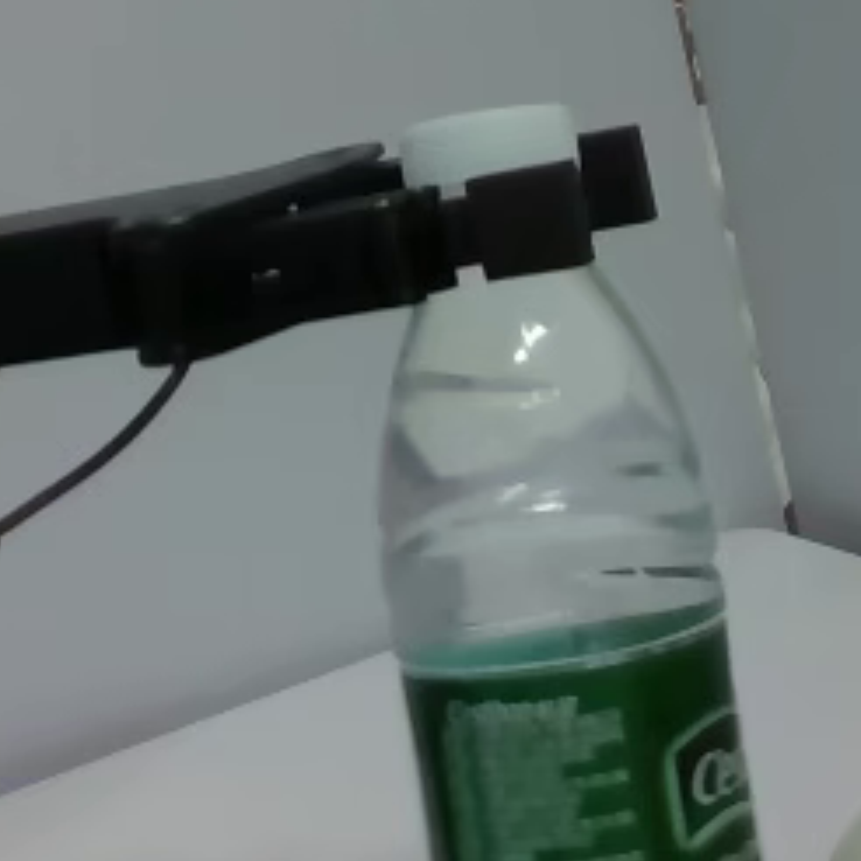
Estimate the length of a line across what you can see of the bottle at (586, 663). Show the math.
Physical size ≈ 5.8 cm
Opposite edges: (409, 690), (727, 643)
Apparent size = √((727 − 409)² + (690 − 643)²) = 321 px
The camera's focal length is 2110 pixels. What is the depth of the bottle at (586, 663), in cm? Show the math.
Distance from the camera = focal length × physical size ÷ apparent size = 2110 × 5.8 ÷ 321 = 38.1 cm
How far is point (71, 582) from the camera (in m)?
0.825
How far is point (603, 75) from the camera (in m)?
0.899
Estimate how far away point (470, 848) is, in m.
0.382
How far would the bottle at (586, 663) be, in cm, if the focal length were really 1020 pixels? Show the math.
Distance from the camera = focal length × physical size ÷ apparent size = 1020 × 5.8 ÷ 321 = 18.4 cm
